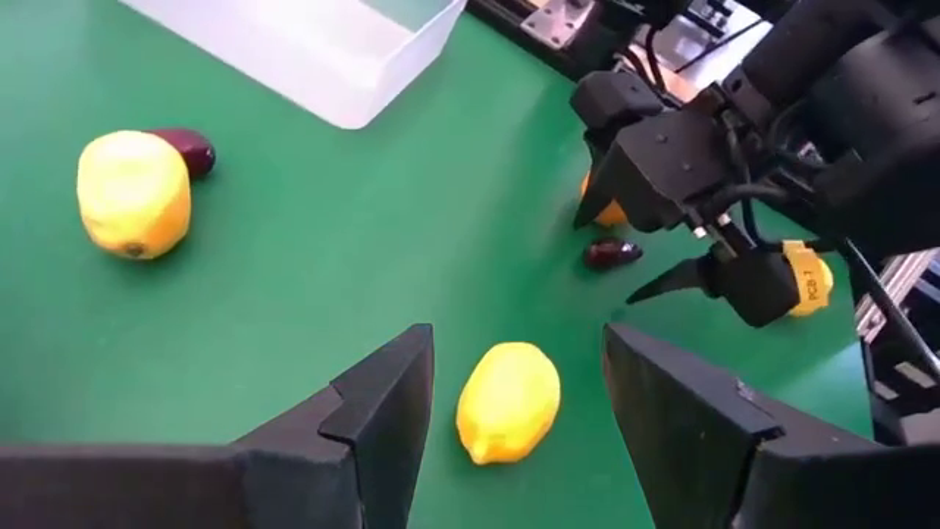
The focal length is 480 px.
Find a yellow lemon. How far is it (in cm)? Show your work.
Pixel: (511, 400)
Edges: (508, 343), (508, 463)
Apparent size = 463 - 343 = 120 px
Actual size ≈ 6.1 cm
Depth = focal length * actual size / apparent size = 480 * 6.1 / 120 = 24.4 cm
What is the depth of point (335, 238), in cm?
30.1
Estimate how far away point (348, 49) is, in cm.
41.2
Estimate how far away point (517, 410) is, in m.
0.233
